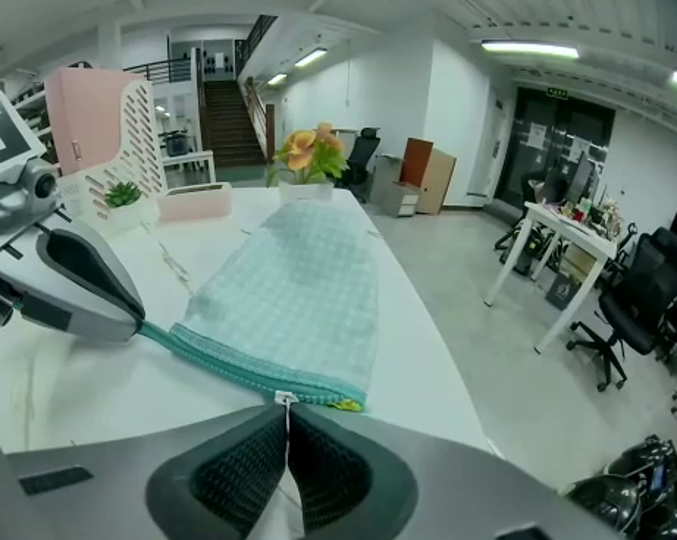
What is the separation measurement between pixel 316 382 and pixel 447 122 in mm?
3791

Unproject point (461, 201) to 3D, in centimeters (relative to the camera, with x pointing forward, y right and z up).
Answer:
(372.0, 215.3, 118.9)

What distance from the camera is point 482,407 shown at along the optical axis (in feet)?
2.849

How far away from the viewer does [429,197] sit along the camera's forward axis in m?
3.072

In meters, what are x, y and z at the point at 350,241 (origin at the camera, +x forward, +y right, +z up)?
(0.198, 0.011, 0.025)

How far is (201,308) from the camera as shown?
136 mm

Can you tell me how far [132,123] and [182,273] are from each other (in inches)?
17.30

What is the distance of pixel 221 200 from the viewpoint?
0.356 metres

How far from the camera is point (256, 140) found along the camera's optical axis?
4505 millimetres

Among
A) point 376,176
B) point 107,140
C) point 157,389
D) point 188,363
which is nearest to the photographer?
point 157,389

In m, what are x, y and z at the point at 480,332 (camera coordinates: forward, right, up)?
(1.289, 0.903, -0.364)

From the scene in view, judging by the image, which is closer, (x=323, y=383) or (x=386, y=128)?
(x=323, y=383)

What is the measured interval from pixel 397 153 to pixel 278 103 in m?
3.495

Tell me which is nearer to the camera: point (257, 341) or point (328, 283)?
point (257, 341)

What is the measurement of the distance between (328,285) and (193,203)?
323mm

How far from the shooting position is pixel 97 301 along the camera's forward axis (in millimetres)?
84

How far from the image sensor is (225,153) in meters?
4.052

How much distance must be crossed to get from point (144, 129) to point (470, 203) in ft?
15.129

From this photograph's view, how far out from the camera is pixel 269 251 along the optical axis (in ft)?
0.633

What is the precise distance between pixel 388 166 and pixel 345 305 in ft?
10.397

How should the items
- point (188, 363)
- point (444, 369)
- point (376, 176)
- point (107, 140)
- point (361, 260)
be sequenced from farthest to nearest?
point (376, 176), point (107, 140), point (361, 260), point (444, 369), point (188, 363)

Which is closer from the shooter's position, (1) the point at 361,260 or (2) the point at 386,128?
(1) the point at 361,260

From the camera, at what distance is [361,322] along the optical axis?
16.0 centimetres
